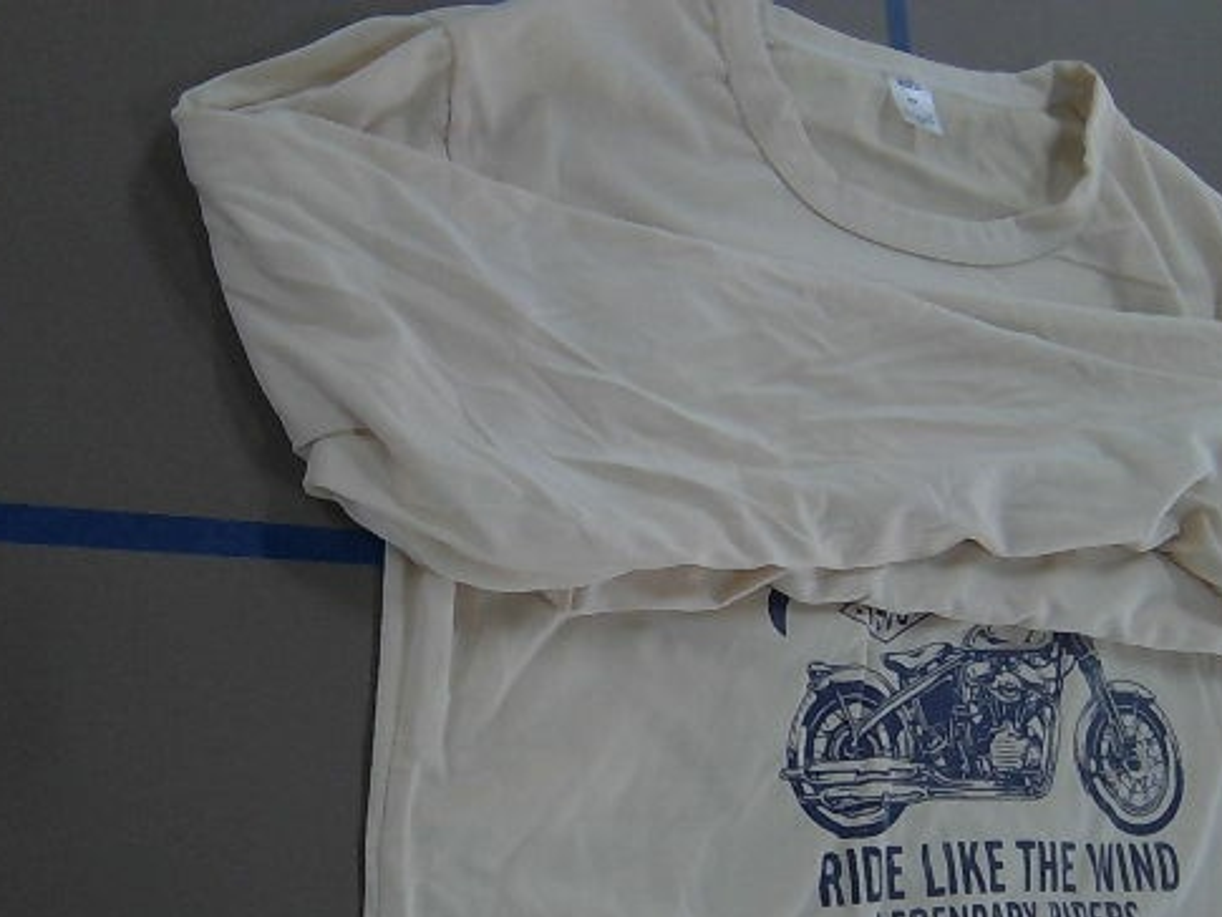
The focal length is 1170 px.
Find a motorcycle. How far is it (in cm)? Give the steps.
Location: (953, 719)
Edges: (980, 626), (983, 797)
Size in pixels = √((983 − 980)² + (797 − 626)²) = 171 px
Actual size ≈ 5.9 cm
Depth = focal length × actual size ÷ size in pixels = 1170 × 5.9 ÷ 171 = 40.4 cm
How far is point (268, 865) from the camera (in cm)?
29.9
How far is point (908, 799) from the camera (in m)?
0.38
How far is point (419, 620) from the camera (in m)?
0.33
